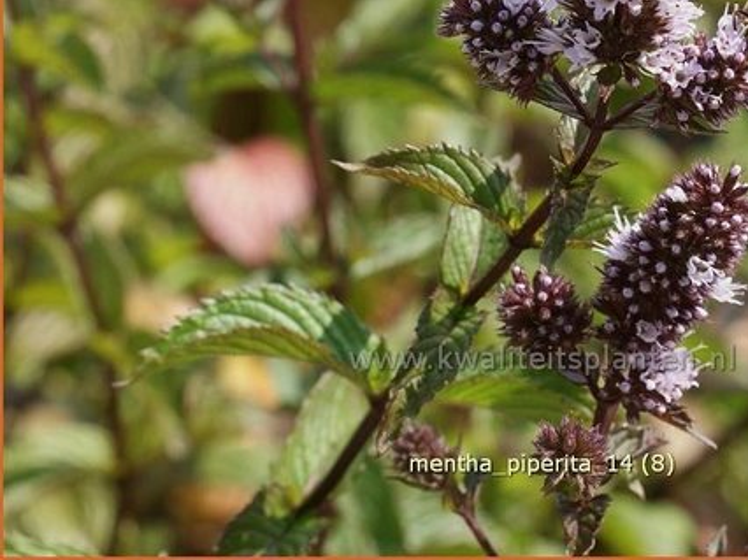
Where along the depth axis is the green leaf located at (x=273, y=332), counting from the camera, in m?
about 0.377 m
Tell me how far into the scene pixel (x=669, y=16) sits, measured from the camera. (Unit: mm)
about 346 mm
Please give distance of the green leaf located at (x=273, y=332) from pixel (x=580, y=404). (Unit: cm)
about 5.1 cm
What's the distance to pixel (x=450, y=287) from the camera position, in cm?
about 38.2 cm
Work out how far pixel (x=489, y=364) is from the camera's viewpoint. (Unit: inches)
about 15.3 in
